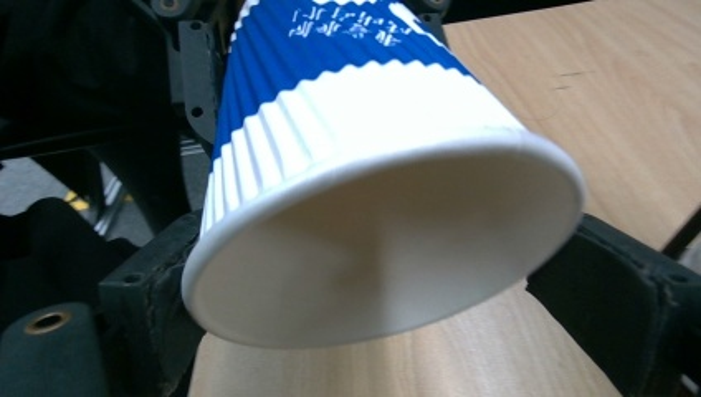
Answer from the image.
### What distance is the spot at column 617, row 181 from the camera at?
246 millimeters.

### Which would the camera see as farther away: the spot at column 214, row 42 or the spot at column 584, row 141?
The spot at column 584, row 141 lies farther out.

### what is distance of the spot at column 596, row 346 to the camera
69 millimeters.

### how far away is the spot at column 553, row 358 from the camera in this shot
Around 177 millimeters.

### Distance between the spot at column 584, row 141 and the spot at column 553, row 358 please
Estimated: 178 millimeters.

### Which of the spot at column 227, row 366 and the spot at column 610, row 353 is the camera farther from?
The spot at column 227, row 366, by depth.

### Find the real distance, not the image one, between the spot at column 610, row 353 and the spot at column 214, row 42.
About 124 millimeters apart.

